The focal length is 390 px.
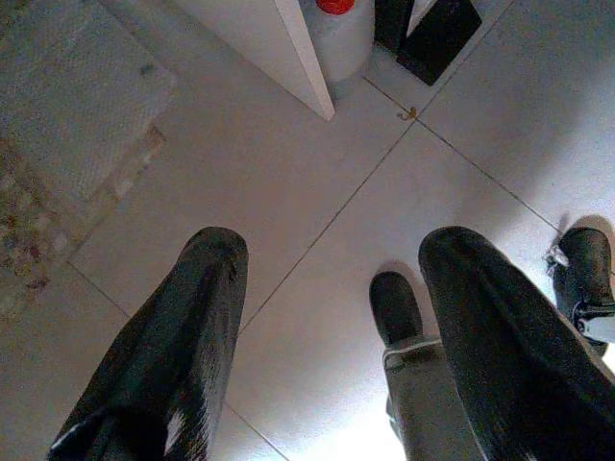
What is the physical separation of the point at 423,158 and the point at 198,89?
39.5 centimetres

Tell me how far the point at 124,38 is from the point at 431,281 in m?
0.775

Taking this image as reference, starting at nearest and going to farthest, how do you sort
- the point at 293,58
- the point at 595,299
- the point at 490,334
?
the point at 490,334
the point at 293,58
the point at 595,299

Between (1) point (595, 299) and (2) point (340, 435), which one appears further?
(2) point (340, 435)

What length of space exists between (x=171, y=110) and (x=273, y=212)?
25.4 centimetres

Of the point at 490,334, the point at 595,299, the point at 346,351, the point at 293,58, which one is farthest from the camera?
the point at 346,351

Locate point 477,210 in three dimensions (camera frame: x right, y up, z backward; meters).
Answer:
(0.263, 0.030, -0.607)

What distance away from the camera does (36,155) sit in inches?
28.43

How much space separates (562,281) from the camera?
58.6 cm

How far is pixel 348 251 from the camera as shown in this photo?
2.091ft

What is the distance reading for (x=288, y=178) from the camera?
64.9 centimetres

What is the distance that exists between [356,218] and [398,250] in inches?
3.33

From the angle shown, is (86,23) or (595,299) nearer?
(595,299)

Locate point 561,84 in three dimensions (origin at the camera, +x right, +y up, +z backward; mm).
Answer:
(380, 220, -580)

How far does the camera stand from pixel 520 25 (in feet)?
1.929

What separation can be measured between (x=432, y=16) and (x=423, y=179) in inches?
9.45

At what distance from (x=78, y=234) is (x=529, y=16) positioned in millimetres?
836

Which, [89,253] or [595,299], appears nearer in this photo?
[595,299]

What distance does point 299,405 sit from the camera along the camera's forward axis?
2.138 feet

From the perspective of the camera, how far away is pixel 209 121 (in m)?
0.666

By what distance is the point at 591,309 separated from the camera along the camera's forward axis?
1.724 feet

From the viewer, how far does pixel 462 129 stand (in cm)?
60.7

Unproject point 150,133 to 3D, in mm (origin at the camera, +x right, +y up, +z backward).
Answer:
(-278, 171, -684)
